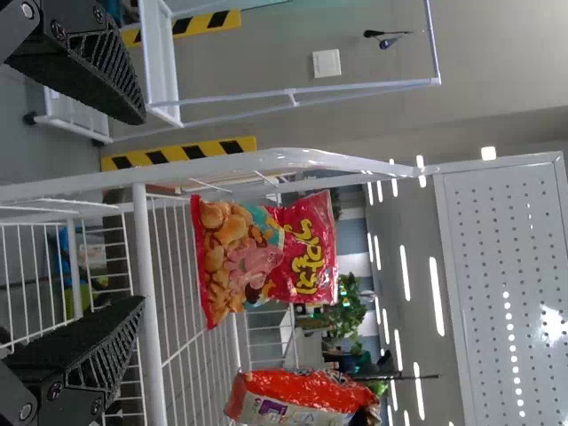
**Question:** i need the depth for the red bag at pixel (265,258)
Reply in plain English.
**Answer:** The depth of the red bag at pixel (265,258) is 0.46 metres.

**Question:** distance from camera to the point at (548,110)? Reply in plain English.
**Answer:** From where the picture was taken, the point at (548,110) is about 1.48 metres away.

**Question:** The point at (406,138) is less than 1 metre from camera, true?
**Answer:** No.

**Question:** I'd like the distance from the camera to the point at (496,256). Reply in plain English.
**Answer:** The point at (496,256) has a depth from the camera of 0.52 metres.

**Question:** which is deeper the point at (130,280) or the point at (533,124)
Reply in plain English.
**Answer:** Between the point at (130,280) and the point at (533,124), the greater distance from the camera belongs to the point at (533,124).

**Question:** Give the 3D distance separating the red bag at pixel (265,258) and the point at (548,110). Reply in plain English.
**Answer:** From the red bag at pixel (265,258) to the point at (548,110) it is 1.62 metres.

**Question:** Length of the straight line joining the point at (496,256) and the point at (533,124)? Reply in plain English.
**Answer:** As the crow flies, the point at (496,256) to the point at (533,124) is 1.55 metres.

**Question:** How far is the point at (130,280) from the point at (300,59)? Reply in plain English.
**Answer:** In the real scene, the point at (130,280) and the point at (300,59) are separated by 1.35 metres, point to point.

